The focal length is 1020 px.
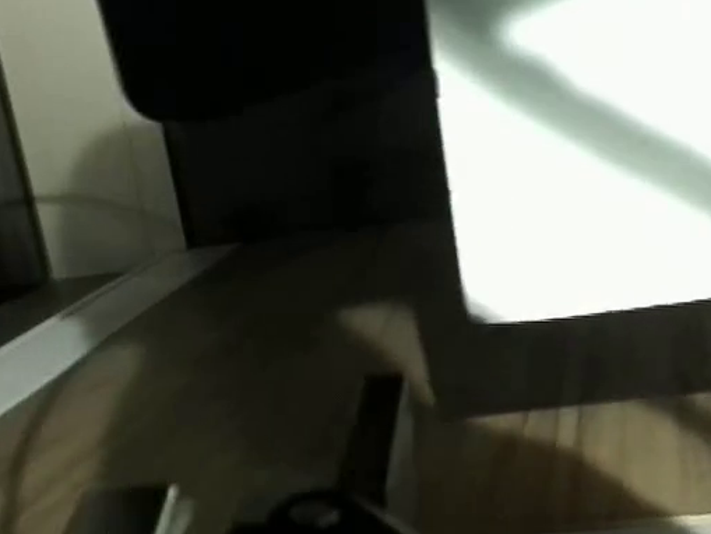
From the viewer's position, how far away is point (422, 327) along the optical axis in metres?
0.979

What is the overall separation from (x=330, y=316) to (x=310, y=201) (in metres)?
0.391

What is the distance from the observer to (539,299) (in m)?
0.357

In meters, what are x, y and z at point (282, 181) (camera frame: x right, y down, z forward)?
(-0.096, -0.118, 1.452)

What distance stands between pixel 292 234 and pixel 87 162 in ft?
1.097

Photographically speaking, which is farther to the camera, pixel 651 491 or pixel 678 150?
pixel 651 491

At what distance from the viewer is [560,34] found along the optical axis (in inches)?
13.86

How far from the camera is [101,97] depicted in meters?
1.554

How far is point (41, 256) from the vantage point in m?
1.658

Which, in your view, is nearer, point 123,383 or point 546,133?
point 546,133

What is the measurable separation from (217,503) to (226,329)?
1.418ft

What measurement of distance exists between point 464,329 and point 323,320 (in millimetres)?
180

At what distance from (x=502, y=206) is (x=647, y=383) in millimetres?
423

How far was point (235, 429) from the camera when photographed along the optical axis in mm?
818

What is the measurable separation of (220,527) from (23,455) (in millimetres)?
276

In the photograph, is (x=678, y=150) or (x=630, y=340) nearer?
(x=678, y=150)

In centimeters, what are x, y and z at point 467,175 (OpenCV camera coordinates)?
(4.0, -3.3, 36.4)

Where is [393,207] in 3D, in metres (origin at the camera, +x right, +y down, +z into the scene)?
(0.054, -0.081, 1.410)

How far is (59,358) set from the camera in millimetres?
1131

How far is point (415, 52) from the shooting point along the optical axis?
1.321 feet

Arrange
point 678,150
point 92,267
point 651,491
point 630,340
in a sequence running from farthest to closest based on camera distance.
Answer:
1. point 92,267
2. point 630,340
3. point 651,491
4. point 678,150

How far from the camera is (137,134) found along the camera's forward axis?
1.548 meters

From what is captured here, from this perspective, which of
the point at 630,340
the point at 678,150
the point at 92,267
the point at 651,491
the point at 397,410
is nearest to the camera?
the point at 397,410
